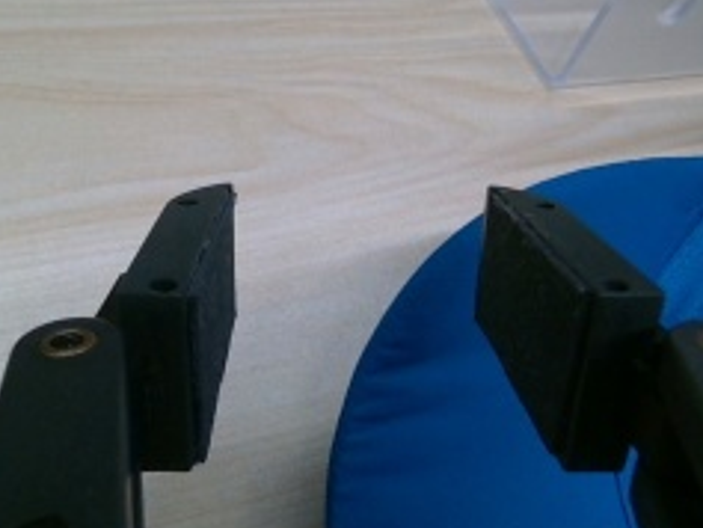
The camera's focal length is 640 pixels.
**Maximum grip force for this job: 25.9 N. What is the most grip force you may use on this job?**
25.9 N

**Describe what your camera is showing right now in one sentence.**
Two black gripper fingers are held open above a pale wood-grain surface, with a curved blue fabric item at the lower right and part of a clear plastic object at the top right.

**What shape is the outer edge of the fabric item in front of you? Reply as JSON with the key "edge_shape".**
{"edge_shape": "curved"}

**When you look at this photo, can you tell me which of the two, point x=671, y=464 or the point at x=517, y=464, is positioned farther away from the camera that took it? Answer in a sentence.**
Of point x=671, y=464 and the point at x=517, y=464, the one farther from the camera is the point at x=517, y=464.

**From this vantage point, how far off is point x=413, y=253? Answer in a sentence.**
As far as I can tell, point x=413, y=253 is 17.1 cm from the camera.

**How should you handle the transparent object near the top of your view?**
Gently, to avoid scratching or cracking it.

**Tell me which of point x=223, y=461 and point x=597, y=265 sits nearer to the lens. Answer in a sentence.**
Of point x=223, y=461 and point x=597, y=265, the one in front from the camera's view is point x=597, y=265.

